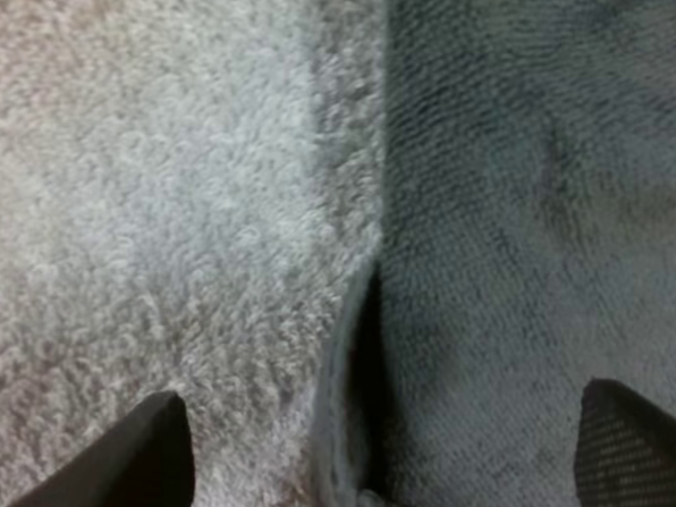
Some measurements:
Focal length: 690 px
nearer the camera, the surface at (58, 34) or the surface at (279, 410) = surface at (58, 34)
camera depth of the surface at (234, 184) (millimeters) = 153
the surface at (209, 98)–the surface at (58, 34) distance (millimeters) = 31
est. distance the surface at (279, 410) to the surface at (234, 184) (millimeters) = 54
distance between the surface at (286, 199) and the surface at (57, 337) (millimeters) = 56
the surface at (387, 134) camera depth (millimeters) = 154
